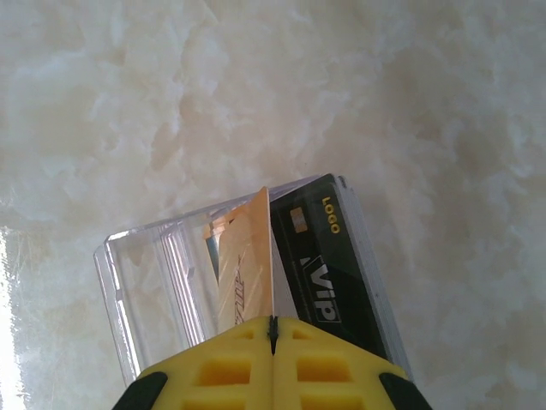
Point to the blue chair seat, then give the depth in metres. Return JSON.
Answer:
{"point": null, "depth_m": null}
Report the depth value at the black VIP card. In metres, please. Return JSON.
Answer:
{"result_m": 0.142}
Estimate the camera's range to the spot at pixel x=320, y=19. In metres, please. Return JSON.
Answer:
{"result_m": 0.239}
